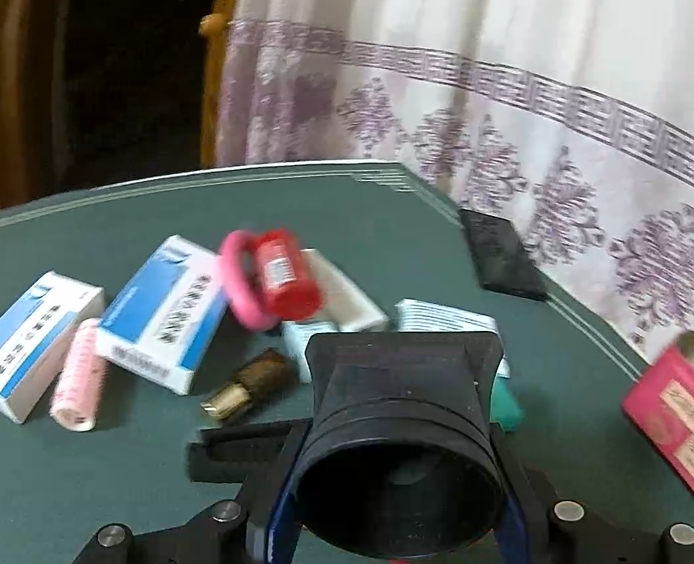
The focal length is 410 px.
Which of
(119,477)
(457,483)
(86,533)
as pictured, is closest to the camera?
(457,483)

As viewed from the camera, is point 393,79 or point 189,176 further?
point 393,79

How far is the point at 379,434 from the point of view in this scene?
0.078 meters

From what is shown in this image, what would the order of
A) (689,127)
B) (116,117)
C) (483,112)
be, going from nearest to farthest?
(689,127)
(483,112)
(116,117)

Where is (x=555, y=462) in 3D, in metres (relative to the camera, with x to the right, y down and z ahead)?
(0.130, 0.111, 0.209)

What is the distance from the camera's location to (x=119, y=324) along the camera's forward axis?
0.206 m

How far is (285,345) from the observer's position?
268 mm

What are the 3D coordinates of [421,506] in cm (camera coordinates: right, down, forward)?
(2.0, 6.4, 10.1)

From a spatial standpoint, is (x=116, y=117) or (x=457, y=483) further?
(x=116, y=117)

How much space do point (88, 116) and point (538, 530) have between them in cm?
326.0

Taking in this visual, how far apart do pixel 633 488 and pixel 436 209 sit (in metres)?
0.394

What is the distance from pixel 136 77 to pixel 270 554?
3262 millimetres

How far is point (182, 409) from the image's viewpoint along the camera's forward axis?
21.4cm

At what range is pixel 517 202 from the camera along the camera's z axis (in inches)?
18.55

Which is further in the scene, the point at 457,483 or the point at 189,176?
the point at 189,176

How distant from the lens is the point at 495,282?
365 mm

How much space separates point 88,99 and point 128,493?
3108 millimetres

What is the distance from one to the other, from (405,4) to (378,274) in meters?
0.518

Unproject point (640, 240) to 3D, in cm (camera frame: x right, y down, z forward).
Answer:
(29.4, -5.2, 32.9)

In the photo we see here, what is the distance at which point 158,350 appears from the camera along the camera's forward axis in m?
0.206

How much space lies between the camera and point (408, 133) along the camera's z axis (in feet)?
1.908

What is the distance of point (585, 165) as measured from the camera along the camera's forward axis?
0.347 m

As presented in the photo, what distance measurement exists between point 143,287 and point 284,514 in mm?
202
